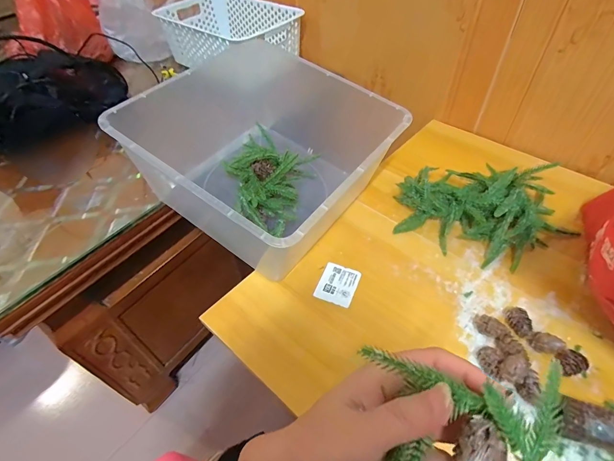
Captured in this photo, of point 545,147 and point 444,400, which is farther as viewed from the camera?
point 545,147

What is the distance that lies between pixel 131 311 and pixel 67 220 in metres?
0.20

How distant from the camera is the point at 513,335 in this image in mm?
405

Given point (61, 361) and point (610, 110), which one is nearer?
point (610, 110)

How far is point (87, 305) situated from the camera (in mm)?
562

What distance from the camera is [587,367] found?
0.37m

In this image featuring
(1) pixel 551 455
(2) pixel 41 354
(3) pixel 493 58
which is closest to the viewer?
(1) pixel 551 455

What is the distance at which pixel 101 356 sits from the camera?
62.5cm

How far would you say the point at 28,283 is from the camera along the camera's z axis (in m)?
0.45

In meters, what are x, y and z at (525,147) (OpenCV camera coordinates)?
(0.413, -0.156, 0.653)

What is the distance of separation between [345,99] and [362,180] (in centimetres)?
35.8

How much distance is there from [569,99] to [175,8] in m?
0.87

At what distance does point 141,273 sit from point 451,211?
539 millimetres

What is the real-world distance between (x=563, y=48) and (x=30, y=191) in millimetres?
877

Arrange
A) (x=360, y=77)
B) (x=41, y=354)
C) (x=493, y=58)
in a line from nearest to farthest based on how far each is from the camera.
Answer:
(x=493, y=58) < (x=360, y=77) < (x=41, y=354)

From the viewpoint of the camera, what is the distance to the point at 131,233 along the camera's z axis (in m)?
0.53

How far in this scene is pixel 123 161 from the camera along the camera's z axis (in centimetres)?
68.0

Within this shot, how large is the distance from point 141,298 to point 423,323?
0.50 metres

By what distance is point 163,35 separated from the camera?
85.9 centimetres

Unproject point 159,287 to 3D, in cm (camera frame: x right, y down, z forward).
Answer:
(-28.2, 11.0, 66.4)

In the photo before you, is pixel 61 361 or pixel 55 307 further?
pixel 61 361

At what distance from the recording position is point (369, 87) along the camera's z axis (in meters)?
0.80

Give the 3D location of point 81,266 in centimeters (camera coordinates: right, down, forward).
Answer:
(-31.3, 5.0, 48.2)
